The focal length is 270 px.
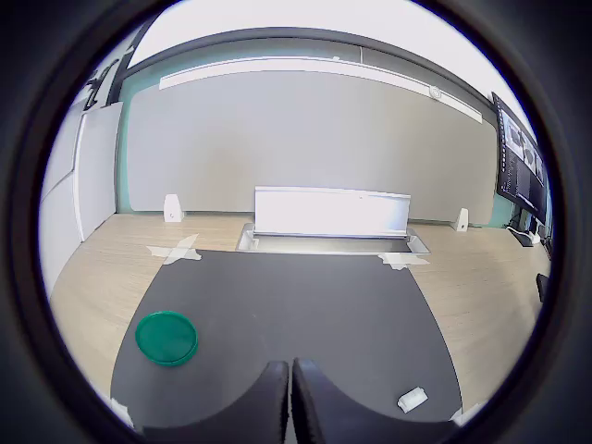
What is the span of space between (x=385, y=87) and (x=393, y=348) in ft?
1.50

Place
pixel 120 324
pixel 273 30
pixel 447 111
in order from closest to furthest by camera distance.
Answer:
pixel 120 324, pixel 273 30, pixel 447 111

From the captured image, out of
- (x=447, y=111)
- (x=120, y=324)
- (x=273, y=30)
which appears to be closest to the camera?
(x=120, y=324)

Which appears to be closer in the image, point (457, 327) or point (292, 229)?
point (457, 327)

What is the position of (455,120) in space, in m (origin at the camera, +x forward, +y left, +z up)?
(0.427, -0.367, 0.255)

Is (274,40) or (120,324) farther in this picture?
(274,40)

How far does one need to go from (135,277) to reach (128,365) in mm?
187

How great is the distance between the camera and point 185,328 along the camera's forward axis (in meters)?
0.25

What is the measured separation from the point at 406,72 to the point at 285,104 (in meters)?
0.31

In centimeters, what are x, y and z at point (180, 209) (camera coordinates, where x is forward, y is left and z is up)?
(51.3, 25.4, 4.3)

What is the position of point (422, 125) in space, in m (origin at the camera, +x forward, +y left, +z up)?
(0.443, -0.261, 0.220)

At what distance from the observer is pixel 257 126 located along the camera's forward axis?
45.3 centimetres

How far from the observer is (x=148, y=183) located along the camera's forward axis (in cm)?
49.0

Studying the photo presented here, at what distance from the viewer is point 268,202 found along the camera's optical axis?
490 millimetres

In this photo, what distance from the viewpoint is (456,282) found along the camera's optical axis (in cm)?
34.6

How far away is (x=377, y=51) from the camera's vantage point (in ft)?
1.36

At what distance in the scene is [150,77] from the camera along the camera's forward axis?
1.324 ft

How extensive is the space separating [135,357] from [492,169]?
83.8 cm

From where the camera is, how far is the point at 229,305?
300 mm

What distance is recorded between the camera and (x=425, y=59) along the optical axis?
1.291ft

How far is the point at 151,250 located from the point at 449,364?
500mm

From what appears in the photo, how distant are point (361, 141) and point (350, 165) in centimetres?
5.3

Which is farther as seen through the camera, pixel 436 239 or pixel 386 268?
pixel 436 239
